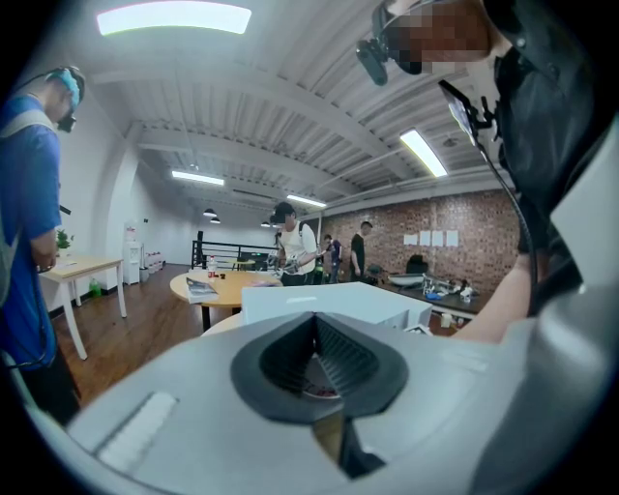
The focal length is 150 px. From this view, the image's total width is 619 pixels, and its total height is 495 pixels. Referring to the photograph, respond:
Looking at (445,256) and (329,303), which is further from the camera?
(445,256)

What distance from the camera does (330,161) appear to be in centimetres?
290.1

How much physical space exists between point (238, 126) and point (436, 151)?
3379mm

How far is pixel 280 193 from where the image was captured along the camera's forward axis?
4635 mm

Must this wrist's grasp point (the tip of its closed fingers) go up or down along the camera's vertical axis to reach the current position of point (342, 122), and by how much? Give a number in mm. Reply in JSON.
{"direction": "up", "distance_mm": 1598}

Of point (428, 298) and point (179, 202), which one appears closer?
point (428, 298)

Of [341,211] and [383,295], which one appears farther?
[341,211]

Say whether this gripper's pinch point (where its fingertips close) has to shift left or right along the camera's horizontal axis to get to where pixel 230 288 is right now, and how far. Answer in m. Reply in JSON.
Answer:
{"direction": "left", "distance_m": 0.650}

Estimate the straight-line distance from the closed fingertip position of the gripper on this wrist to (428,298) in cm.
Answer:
147.0

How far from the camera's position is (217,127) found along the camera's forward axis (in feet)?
5.94

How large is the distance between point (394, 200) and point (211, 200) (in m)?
5.68

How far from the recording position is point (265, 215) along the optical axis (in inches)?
210.09

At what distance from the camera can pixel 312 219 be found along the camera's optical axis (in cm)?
549.3

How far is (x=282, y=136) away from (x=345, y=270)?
3.80m

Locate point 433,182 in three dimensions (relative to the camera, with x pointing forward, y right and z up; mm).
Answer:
(2239, 2363, 1151)

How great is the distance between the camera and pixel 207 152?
2.03 metres

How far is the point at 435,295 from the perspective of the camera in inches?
41.38

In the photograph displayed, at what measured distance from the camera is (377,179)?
3.38 metres

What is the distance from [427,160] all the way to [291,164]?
2445mm

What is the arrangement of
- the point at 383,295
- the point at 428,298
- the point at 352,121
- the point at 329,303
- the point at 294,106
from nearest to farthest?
1. the point at 329,303
2. the point at 383,295
3. the point at 428,298
4. the point at 294,106
5. the point at 352,121

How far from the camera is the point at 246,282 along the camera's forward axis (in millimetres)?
1241

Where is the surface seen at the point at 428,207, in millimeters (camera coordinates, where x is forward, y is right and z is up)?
(2544, 2447, 715)

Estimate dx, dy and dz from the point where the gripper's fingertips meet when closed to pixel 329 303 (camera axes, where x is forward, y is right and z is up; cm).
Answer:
(22.2, 3.4, -9.4)

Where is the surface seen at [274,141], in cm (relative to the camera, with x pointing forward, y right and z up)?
(230.5, -67.7, 180.8)

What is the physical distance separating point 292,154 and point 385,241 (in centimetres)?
290.8

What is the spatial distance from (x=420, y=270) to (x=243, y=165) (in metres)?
4.53

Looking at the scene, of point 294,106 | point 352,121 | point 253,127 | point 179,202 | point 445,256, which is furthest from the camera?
point 179,202
